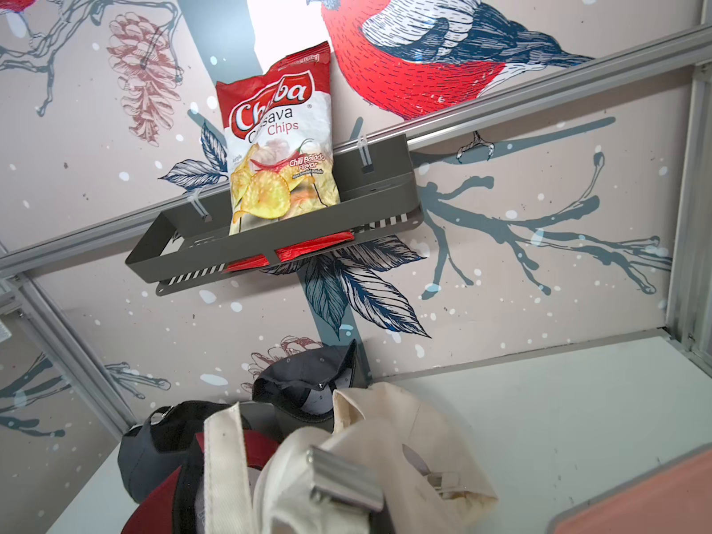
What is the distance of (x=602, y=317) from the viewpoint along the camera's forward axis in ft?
1.825

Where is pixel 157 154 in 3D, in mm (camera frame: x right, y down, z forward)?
(-341, -180, 523)

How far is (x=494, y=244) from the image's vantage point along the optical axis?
0.540 metres

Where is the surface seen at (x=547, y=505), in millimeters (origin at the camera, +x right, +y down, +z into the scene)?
(232, 269, 358)

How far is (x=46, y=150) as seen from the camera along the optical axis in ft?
1.733

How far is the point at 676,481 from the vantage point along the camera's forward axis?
0.334 m

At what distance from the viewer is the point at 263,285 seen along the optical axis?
61.7cm

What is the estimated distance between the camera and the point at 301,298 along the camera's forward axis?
0.621m

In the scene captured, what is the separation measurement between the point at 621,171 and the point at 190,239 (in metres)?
0.718

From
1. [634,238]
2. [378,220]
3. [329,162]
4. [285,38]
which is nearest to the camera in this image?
[378,220]

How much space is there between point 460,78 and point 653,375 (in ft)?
1.682

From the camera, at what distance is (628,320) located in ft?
1.803

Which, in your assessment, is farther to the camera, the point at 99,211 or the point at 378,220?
the point at 99,211

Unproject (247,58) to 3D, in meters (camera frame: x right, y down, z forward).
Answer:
(-0.163, -0.293, 0.453)

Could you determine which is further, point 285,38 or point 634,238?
point 634,238

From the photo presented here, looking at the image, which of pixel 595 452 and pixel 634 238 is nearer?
pixel 595 452

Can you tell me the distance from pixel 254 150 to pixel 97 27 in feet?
1.039

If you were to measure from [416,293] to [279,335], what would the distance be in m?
0.307

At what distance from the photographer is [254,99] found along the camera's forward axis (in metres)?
0.439

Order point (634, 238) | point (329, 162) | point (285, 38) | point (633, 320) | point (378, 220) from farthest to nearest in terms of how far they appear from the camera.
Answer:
point (633, 320)
point (634, 238)
point (285, 38)
point (329, 162)
point (378, 220)

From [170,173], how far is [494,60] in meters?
0.551

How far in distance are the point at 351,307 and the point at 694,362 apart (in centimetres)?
56.2

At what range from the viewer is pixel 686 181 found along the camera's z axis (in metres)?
0.429
